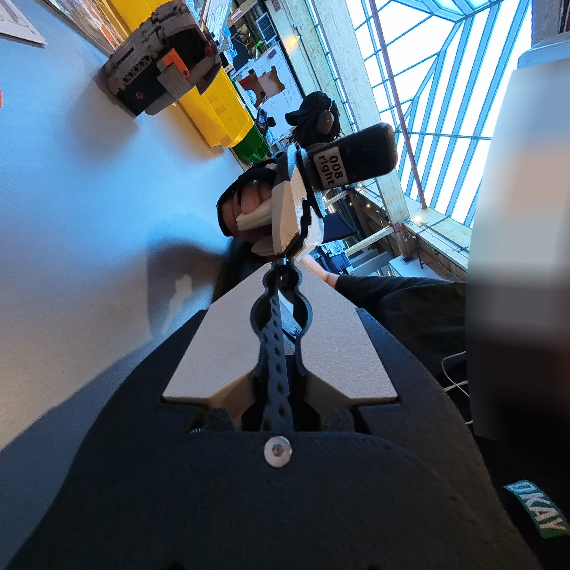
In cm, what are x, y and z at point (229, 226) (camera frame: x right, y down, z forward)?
(-6.0, -6.3, 25.8)

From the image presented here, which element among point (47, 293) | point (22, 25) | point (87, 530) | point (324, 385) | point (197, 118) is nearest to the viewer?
point (87, 530)

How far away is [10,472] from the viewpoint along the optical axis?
0.076 m

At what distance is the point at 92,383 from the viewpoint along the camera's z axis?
10.8 cm

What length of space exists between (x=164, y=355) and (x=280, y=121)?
414.6 cm

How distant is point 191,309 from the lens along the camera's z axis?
0.643ft

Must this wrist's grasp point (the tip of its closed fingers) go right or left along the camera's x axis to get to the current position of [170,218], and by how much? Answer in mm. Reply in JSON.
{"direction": "left", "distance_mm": 112}

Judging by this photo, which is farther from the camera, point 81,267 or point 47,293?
point 81,267

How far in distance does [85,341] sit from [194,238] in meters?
0.165

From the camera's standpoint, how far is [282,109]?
11.293 feet

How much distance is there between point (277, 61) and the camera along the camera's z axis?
10.392 feet

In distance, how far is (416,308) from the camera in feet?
1.183

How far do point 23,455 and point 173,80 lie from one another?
13.18 inches

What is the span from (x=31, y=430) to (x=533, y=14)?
3273 millimetres

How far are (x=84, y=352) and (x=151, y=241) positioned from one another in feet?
0.346

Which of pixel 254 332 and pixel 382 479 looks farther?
pixel 254 332

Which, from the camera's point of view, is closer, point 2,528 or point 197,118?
point 2,528

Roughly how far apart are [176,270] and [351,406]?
0.184 metres

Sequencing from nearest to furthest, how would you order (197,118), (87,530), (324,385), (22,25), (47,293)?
(87,530) → (324,385) → (47,293) → (22,25) → (197,118)

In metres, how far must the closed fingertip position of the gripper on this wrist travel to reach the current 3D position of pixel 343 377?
0.095

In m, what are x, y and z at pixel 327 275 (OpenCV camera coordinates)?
(0.085, -0.020, 0.476)

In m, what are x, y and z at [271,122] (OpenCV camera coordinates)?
(-0.126, -1.518, 2.233)

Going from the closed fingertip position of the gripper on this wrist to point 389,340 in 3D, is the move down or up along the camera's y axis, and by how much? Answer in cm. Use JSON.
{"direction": "down", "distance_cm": 3.3}

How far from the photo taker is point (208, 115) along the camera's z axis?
487 millimetres

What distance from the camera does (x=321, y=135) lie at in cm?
111.6

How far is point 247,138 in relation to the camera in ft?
2.745

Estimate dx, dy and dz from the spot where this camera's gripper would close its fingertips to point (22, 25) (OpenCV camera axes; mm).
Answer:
(-197, -180, 27)
